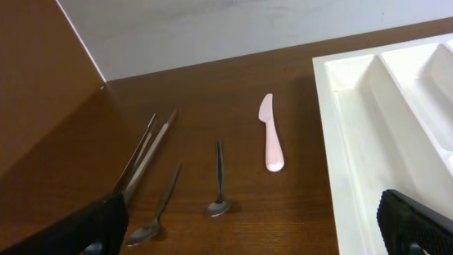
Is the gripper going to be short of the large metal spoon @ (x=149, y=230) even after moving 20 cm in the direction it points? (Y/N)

N

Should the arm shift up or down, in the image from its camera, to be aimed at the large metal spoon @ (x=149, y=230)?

Down

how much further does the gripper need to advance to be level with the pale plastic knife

Roughly 18.7 cm

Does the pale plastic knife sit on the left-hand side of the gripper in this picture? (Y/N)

N

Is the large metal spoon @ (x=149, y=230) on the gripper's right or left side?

Left

